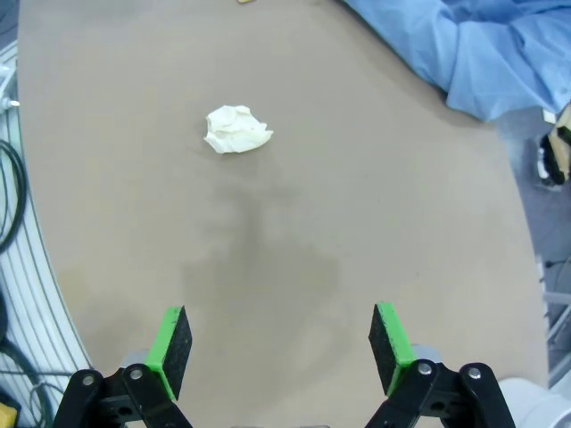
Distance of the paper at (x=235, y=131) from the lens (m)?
around 0.319m
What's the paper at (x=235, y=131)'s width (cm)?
around 6.0cm
